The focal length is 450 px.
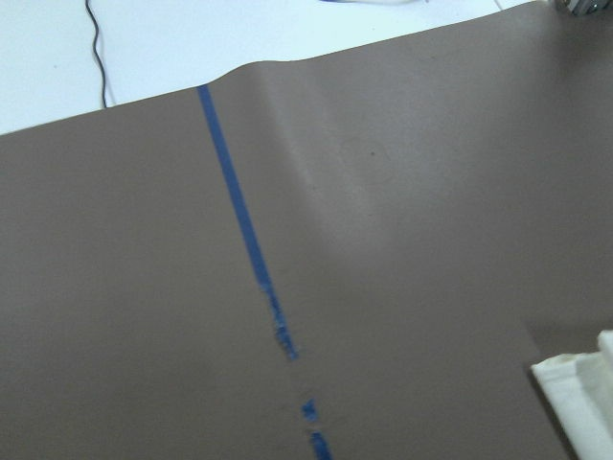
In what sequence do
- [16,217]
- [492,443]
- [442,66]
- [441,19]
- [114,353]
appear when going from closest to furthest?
[492,443], [114,353], [16,217], [442,66], [441,19]

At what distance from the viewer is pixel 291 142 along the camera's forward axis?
15.69 inches

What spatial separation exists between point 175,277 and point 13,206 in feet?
0.541

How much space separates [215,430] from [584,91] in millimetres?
425

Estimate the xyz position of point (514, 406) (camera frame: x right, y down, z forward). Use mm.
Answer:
(144, 121, 308)

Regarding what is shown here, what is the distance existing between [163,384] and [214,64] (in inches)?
16.06

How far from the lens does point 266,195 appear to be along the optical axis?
0.379m

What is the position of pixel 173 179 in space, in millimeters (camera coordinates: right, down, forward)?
(-116, -46, 389)

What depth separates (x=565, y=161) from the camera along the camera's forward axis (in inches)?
14.88

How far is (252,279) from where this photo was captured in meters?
0.351

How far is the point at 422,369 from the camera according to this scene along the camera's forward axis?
12.61 inches

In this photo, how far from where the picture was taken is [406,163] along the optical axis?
38.5cm

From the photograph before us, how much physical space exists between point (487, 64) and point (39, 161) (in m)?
0.423

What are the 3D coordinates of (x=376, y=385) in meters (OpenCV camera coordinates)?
(0.050, 0.109, 0.318)

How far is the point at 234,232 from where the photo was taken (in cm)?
36.7

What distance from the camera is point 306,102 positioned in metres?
0.414

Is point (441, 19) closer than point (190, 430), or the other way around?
point (190, 430)

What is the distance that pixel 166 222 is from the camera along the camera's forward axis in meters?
0.374

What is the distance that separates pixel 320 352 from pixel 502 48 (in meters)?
0.334

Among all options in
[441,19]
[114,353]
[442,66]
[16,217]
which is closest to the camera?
[114,353]

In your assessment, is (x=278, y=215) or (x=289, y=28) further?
(x=289, y=28)

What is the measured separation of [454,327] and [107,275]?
274mm

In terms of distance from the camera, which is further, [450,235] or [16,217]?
[16,217]
